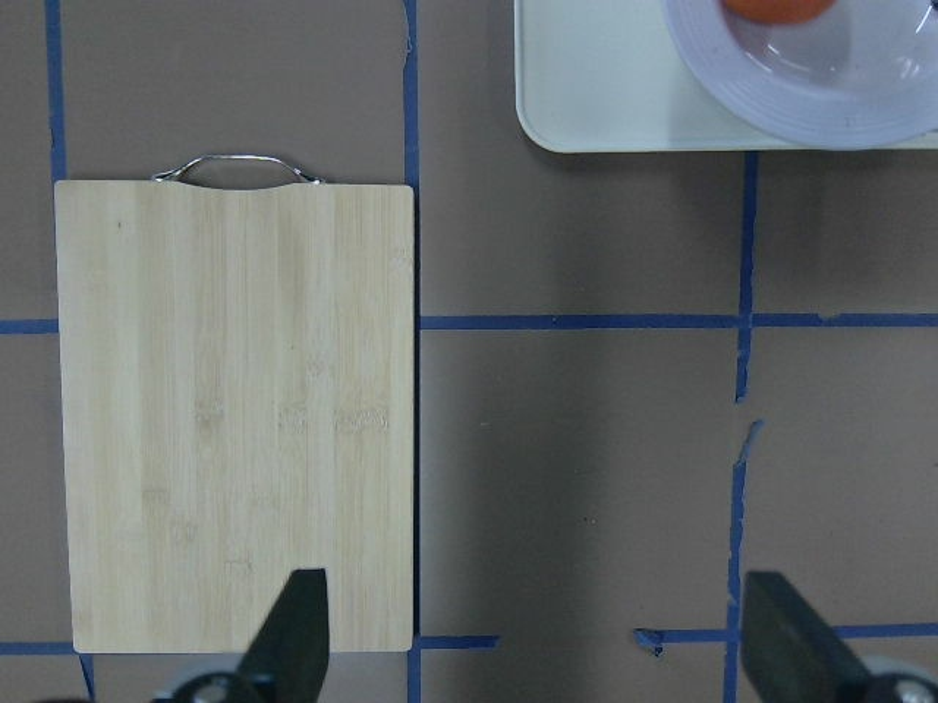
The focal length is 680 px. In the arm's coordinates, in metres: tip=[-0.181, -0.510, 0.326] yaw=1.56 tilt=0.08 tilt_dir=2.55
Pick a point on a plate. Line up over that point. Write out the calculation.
Plate: pixel (844, 79)
Spot straight below the gripper: (475, 411)
Gap right in the picture ~ 0.249 m
Gap up in the picture ~ 0.221 m
Picture right, in the arm's axes = (cos(yaw), sin(yaw)) = (cos(1.56), sin(1.56)) = (0.011, 1.000)
Picture up, in the arm's axes = (-sin(yaw), cos(yaw)) = (-1.000, 0.011)
Move = gap right * picture right + gap up * picture up = 0.249 * (0.011, 1.000) + 0.221 * (-1.000, 0.011) = (-0.218, 0.251) m
New position = tip + move = (-0.181, -0.510) + (-0.218, 0.251) = (-0.399, -0.259) m
Length of the move = sqrt((-0.218)**2 + 0.251**2) = 0.332 m
Lined up before the move (within 0.02 m)? 0.332 >= 0.02, so no
